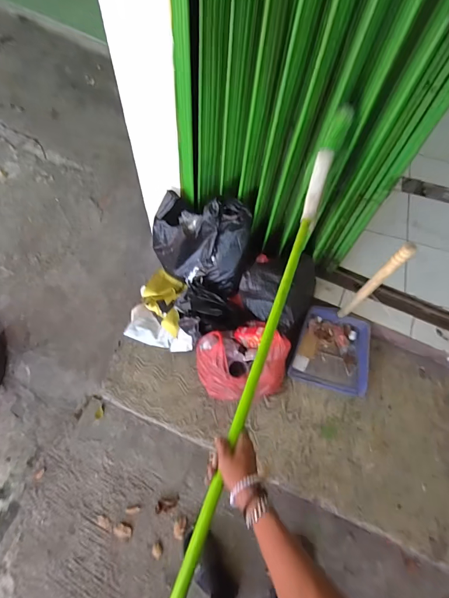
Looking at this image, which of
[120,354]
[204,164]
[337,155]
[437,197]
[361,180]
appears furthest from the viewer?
[437,197]

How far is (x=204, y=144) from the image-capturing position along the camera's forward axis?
1029 mm

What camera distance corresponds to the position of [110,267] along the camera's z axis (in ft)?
4.905

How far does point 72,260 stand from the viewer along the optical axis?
4.776 feet

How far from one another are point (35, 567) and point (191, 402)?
0.712 metres

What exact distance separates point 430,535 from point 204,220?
4.262ft

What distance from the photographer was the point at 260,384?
116.6 cm

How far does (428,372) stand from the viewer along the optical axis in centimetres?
133.7

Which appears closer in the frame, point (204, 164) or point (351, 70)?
point (351, 70)

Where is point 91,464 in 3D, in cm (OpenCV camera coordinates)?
(-48.3, 60.3, 120.9)

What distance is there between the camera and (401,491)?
117.2 centimetres

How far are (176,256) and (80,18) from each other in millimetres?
1932

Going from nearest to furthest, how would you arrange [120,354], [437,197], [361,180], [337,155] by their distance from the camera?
[337,155], [361,180], [120,354], [437,197]

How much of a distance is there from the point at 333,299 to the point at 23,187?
150.6cm

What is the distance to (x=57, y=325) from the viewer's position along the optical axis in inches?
53.88

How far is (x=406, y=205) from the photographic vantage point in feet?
5.214

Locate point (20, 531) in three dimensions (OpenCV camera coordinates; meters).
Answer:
(-0.697, 0.795, 1.134)

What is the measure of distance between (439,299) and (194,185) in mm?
1112

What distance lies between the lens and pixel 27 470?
3.946 feet

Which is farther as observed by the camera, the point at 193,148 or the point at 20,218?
the point at 20,218

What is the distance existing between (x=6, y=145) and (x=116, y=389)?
4.479 ft

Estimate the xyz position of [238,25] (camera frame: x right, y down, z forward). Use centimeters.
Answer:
(3.1, -59.5, 72.2)
